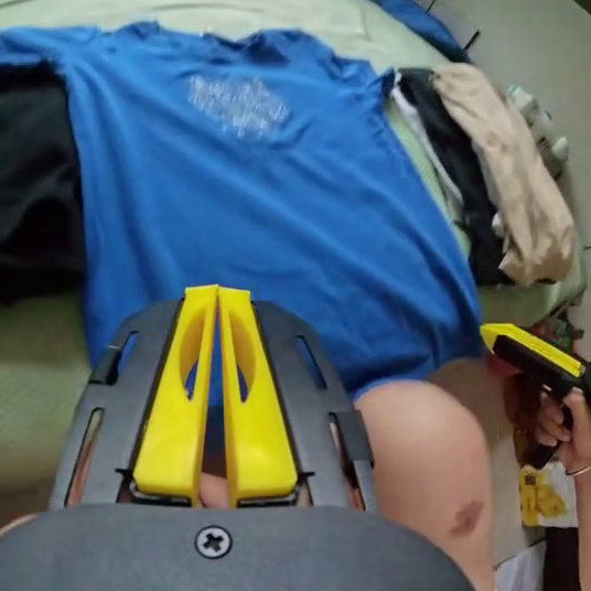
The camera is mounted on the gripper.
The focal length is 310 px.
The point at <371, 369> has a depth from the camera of 0.392 meters.
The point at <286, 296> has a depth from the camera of 0.352 meters.
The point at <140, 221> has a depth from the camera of 0.308 meters.
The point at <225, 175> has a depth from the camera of 0.370 meters.
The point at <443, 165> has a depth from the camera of 0.552 meters.
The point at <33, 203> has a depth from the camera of 0.181 meters.
